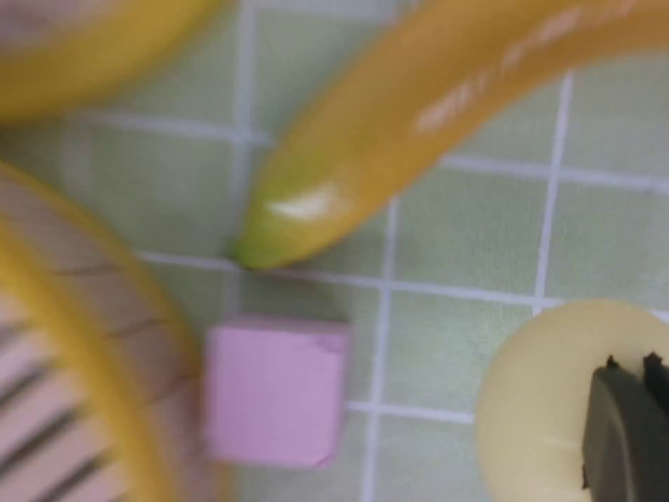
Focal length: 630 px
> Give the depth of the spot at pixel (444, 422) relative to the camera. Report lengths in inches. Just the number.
9
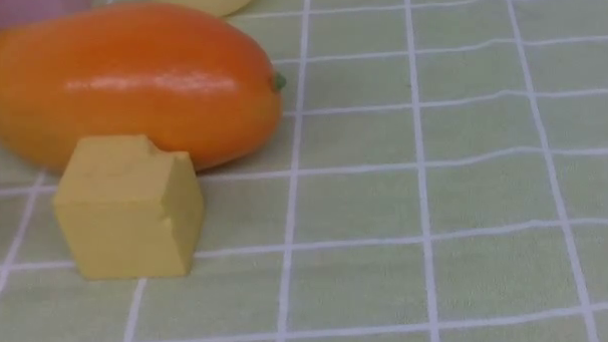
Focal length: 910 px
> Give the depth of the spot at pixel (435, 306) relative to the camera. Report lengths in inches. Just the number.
12
